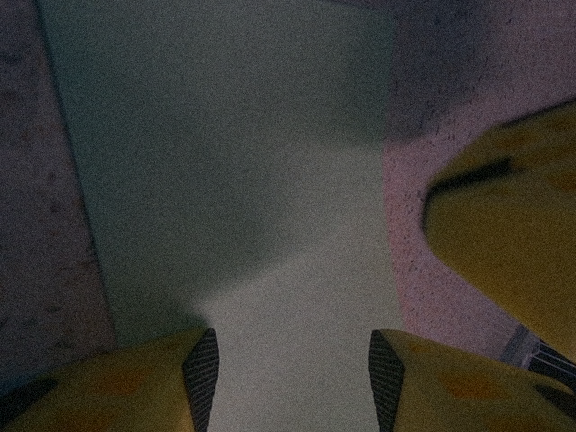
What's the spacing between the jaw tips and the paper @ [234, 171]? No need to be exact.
about 2 inches
